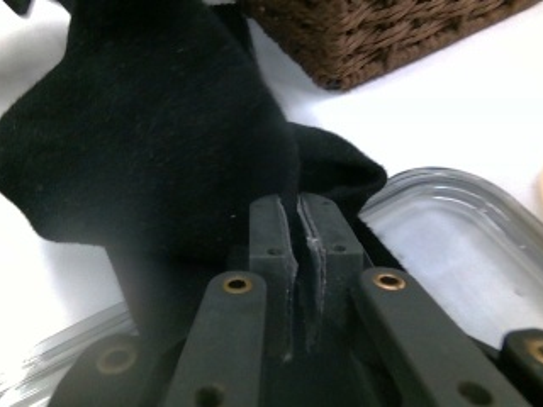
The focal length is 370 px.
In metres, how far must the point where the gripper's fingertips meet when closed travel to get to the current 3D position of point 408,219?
0.050

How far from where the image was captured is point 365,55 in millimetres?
163

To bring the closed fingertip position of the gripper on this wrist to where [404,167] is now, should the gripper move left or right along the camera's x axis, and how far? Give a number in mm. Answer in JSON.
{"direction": "right", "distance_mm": 49}

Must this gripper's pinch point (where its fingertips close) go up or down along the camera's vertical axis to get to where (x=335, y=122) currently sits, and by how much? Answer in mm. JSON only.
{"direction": "up", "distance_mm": 42}

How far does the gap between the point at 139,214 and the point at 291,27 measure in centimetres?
12.0

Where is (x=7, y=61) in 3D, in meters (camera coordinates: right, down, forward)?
(-0.153, -0.082, 0.207)

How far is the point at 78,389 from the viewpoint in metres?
0.048

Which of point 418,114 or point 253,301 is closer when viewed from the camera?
point 253,301

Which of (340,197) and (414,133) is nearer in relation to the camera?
(340,197)

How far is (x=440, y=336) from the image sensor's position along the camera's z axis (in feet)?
0.177

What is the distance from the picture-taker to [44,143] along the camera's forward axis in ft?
0.354

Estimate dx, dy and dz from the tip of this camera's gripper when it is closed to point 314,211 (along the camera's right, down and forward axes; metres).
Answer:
(0.006, -0.004, -0.021)

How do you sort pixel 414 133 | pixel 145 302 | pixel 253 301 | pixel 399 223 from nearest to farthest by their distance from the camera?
1. pixel 253 301
2. pixel 145 302
3. pixel 399 223
4. pixel 414 133

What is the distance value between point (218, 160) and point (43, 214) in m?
0.052

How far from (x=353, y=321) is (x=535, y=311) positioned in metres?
0.078

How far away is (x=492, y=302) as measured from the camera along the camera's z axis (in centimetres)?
11.8

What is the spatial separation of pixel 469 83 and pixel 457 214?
7.5 centimetres

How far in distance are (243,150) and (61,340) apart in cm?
8.4

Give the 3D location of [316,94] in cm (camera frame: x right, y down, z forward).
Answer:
(2.1, -5.2, 17.6)

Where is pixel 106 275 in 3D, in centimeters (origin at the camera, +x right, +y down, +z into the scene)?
(-5.9, 2.6, 12.9)

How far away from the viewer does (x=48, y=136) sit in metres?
0.111

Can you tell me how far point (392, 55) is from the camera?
0.172m

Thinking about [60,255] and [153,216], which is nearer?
[153,216]

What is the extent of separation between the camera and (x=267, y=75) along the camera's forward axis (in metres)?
0.186

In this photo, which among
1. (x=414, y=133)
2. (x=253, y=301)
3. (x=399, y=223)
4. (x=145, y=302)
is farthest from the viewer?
(x=414, y=133)

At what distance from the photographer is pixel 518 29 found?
7.61 inches

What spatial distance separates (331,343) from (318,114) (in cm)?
11.4
